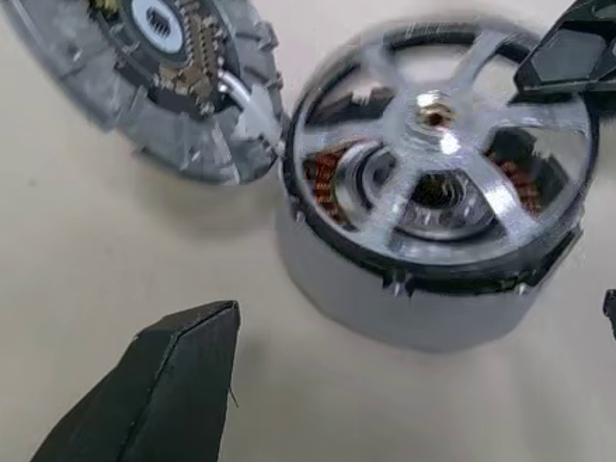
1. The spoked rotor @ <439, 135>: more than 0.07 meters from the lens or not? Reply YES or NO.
YES
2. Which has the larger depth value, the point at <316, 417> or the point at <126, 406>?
the point at <316, 417>
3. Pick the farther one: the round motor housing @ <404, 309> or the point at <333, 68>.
the point at <333, 68>
